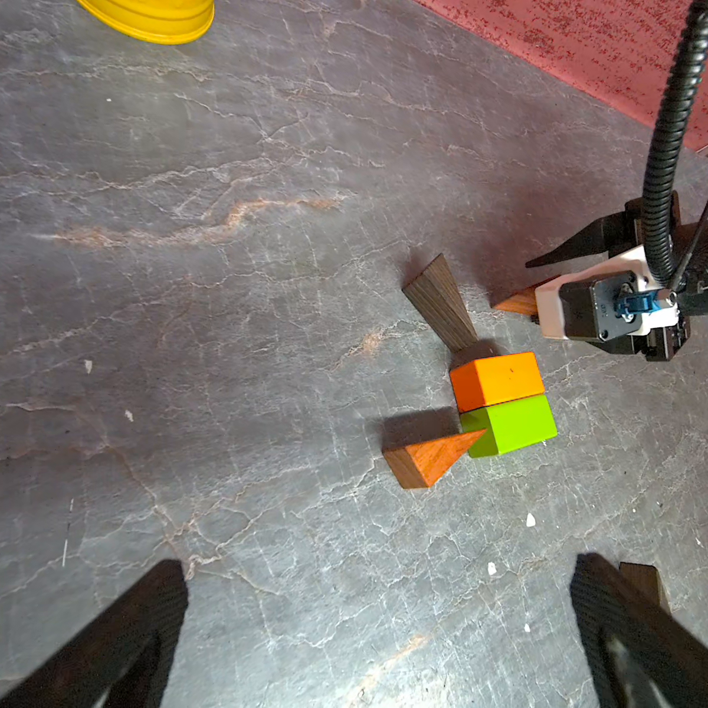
length the orange block located at (496, 379) please
No need to be exact.
3 inches

What distance is the orange block located at (496, 379) from the camera at? No need to be exact.
11 inches

